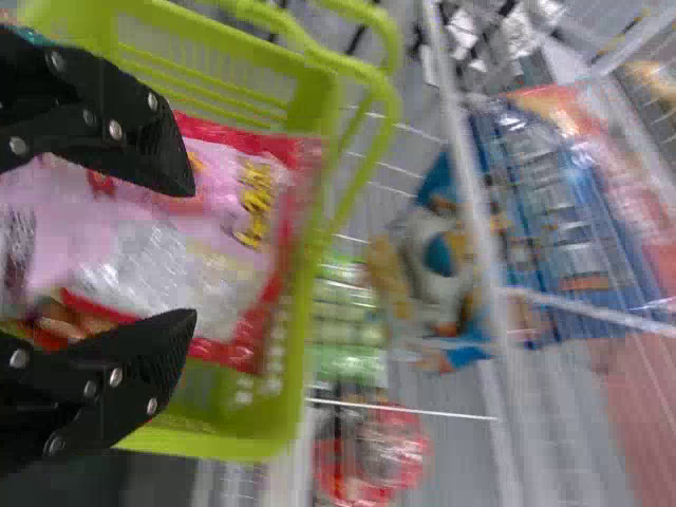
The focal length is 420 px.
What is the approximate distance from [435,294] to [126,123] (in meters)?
0.361

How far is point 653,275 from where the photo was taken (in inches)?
13.69

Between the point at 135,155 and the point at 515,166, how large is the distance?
0.373 meters

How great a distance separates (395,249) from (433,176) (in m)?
0.101

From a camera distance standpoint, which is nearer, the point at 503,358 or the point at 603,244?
the point at 503,358

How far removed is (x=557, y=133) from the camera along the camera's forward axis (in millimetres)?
409

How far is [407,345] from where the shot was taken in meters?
0.466

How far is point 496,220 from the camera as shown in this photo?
1.337 ft

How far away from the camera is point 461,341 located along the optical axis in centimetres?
41.8

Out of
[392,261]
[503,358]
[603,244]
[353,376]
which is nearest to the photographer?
[503,358]

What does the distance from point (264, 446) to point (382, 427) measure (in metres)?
0.284

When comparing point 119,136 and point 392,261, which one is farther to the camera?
point 392,261

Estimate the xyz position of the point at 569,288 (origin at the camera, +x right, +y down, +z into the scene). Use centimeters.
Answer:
(19.2, 3.2, 35.0)

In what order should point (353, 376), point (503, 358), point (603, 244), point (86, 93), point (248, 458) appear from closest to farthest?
1. point (86, 93)
2. point (503, 358)
3. point (248, 458)
4. point (603, 244)
5. point (353, 376)

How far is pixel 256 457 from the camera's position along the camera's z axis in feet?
0.869

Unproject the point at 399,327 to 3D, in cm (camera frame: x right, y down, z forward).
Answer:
(6.4, 8.7, 46.8)

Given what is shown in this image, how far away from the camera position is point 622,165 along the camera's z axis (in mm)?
402

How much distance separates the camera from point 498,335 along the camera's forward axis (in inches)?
7.78

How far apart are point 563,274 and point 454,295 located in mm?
103

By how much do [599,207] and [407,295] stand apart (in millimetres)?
204

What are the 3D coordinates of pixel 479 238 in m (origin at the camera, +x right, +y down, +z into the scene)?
(0.073, -0.007, 0.225)

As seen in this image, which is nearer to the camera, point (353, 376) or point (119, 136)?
point (119, 136)

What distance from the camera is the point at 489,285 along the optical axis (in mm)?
210
